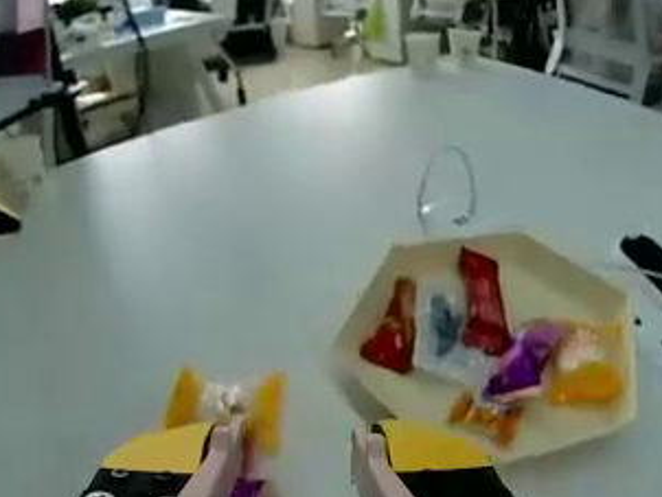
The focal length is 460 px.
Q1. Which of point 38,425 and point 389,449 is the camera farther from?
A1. point 38,425

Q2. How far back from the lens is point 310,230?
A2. 59.5 centimetres

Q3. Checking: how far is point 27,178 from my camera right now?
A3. 54.2 centimetres

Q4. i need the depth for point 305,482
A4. 32.2 centimetres

